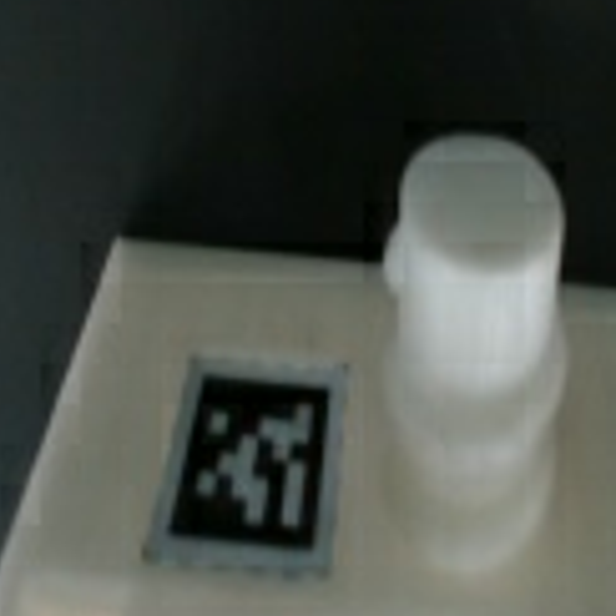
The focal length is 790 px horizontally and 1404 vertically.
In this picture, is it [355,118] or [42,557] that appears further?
[355,118]

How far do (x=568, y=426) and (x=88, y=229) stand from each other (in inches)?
3.28

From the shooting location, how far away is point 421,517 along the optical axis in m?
0.103

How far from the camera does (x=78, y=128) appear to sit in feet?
0.449

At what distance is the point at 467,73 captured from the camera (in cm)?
12.4

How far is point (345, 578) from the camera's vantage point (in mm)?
103

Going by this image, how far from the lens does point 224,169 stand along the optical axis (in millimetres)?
135

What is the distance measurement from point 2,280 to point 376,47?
0.073m

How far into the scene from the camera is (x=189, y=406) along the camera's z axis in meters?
0.120

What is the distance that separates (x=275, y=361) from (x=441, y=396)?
0.035 meters

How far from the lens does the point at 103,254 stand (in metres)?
0.144

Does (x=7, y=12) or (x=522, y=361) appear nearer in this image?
(x=522, y=361)

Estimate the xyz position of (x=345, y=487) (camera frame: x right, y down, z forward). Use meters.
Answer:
(0.005, 0.014, 0.111)

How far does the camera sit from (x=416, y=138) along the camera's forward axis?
12.9cm

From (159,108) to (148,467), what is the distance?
3.7 centimetres

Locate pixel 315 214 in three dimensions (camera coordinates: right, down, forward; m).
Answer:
(0.001, -0.009, 0.136)

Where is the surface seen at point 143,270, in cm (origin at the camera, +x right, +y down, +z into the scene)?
(-2.8, -0.4, 13.7)

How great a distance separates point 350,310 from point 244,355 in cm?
1.8

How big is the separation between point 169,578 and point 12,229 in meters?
0.060

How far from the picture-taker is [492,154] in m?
0.102

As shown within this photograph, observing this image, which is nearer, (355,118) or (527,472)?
(527,472)
